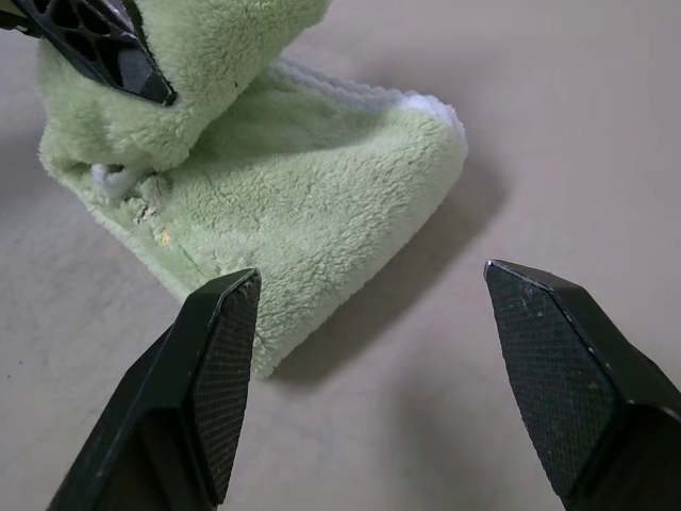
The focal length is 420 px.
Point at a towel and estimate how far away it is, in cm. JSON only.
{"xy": [319, 180], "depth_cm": 15.0}
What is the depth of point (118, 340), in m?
0.156
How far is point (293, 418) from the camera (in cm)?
13.0
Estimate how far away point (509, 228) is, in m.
0.159
